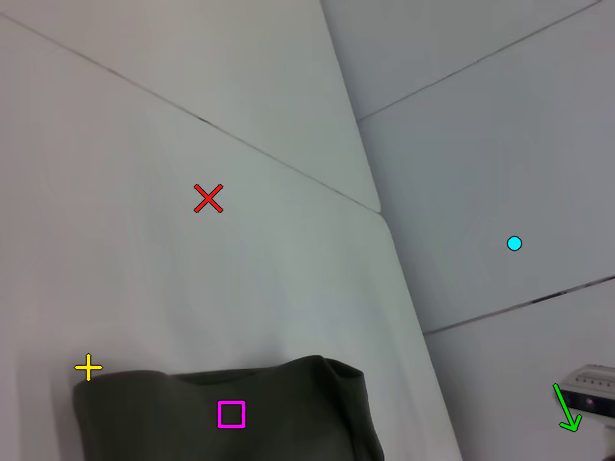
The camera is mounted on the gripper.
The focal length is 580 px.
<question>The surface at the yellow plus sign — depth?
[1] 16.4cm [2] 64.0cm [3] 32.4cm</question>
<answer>3</answer>
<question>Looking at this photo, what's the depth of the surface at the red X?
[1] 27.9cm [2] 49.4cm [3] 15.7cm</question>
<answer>2</answer>
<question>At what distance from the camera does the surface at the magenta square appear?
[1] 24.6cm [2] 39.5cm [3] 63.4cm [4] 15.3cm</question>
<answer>2</answer>
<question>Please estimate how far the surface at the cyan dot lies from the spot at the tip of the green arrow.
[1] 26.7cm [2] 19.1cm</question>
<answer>1</answer>
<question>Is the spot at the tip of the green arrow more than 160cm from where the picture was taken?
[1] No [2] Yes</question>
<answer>1</answer>
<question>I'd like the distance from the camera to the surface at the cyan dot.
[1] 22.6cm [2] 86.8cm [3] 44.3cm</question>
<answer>2</answer>
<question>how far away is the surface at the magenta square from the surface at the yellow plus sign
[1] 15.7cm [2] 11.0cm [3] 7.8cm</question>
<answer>2</answer>
